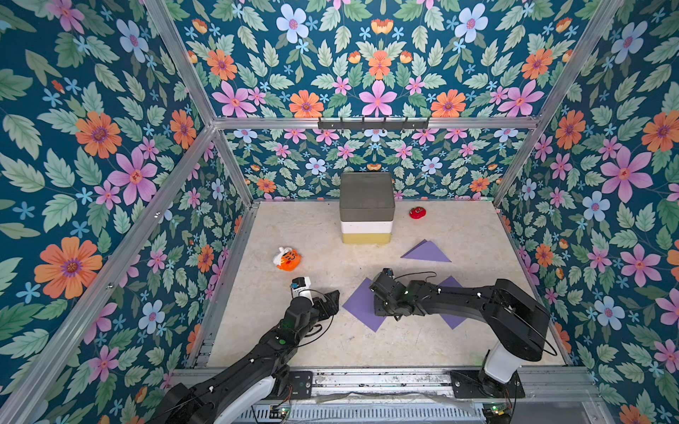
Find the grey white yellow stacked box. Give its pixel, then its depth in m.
(367, 199), 1.189 m
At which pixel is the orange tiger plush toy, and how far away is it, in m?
(287, 259), 0.964 m
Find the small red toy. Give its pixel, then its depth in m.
(417, 213), 1.139 m
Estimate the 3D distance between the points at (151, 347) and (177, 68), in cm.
82.1
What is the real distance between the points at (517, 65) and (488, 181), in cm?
48.6
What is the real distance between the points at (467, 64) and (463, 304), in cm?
73.3
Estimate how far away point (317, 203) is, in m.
1.23
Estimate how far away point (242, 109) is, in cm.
92.4
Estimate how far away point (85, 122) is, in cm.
54.1
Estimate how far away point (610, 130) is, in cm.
70.5
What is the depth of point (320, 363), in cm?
79.8
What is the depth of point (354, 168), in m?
1.14
